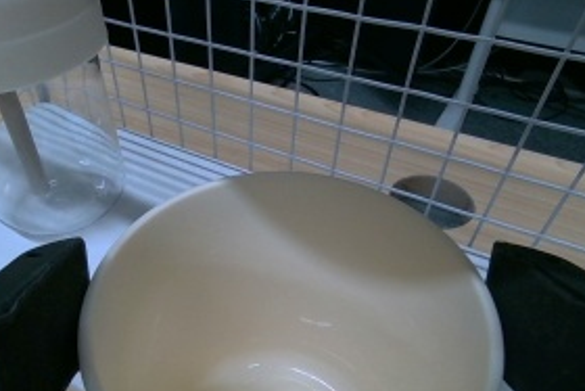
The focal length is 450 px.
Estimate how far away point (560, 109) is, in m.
1.516
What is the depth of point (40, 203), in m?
0.208
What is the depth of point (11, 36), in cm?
15.3
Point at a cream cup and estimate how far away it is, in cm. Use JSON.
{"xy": [291, 335], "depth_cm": 13.9}
